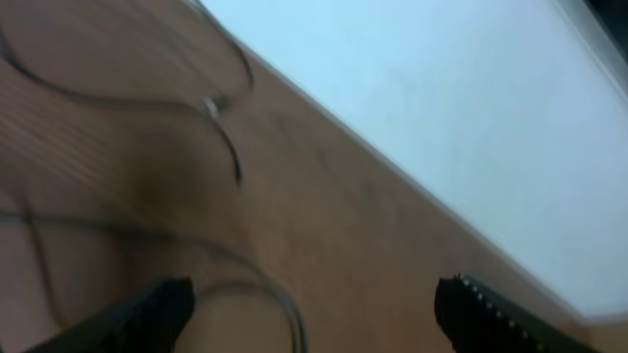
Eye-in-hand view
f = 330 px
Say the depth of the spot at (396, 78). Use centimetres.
around 54.5 cm
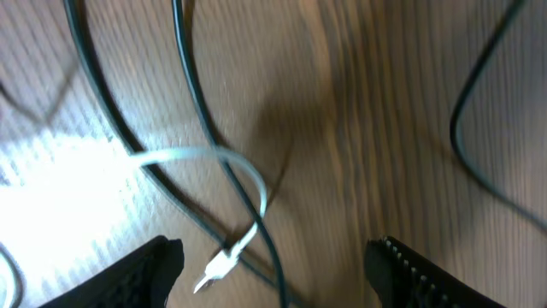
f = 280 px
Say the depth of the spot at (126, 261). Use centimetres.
around 7.3 cm
